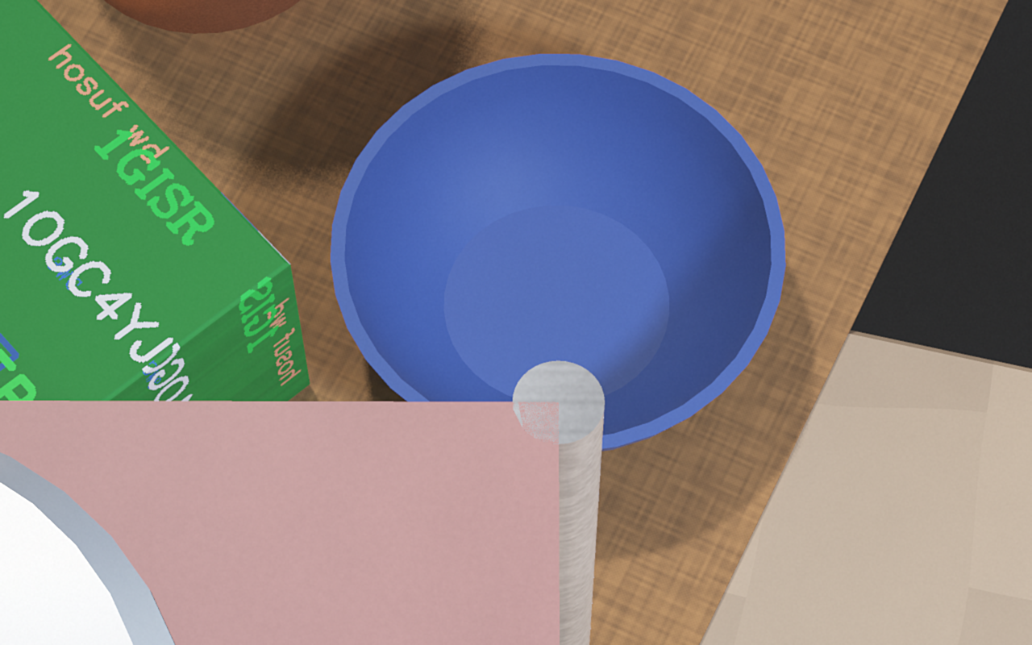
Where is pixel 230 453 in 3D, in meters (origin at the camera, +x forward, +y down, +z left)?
(0.319, 0.016, 0.034)

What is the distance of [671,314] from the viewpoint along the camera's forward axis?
58.9cm

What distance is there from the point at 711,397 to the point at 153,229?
119 millimetres

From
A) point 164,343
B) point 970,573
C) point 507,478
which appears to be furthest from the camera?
point 970,573

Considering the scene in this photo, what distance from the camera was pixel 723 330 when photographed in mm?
574

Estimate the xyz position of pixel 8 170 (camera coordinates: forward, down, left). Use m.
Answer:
(0.545, -0.031, 0.104)

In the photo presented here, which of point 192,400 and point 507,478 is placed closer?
point 507,478

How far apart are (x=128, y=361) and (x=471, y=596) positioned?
8.94 inches

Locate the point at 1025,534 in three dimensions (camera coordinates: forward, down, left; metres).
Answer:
(0.571, 0.046, -0.109)

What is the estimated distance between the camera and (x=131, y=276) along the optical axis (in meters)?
0.534

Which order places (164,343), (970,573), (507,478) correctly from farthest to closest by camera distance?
1. (970,573)
2. (164,343)
3. (507,478)

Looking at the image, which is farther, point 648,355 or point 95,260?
point 648,355

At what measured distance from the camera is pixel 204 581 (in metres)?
0.312

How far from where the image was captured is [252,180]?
0.610 metres

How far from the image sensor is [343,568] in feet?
1.025

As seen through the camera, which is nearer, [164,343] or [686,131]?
[164,343]

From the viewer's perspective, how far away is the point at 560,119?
0.596 metres

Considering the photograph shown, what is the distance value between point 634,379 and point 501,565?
0.889 feet

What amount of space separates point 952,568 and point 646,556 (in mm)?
65

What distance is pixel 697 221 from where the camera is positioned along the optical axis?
0.591 meters

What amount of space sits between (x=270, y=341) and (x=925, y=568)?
14.7cm

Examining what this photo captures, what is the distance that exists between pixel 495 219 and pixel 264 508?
289mm

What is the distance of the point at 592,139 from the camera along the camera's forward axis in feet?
1.961
